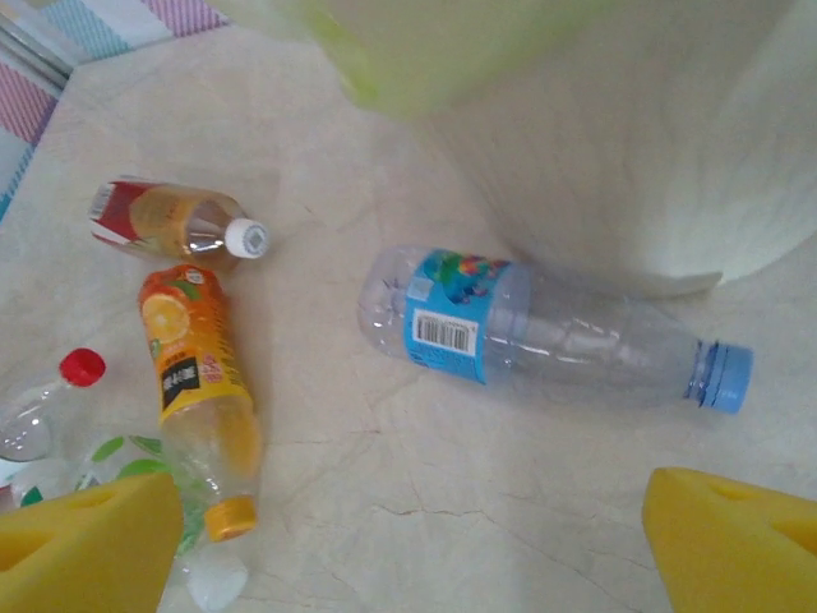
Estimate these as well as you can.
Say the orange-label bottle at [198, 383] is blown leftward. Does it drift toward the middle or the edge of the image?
The edge

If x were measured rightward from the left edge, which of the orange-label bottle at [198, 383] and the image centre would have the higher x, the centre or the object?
The centre

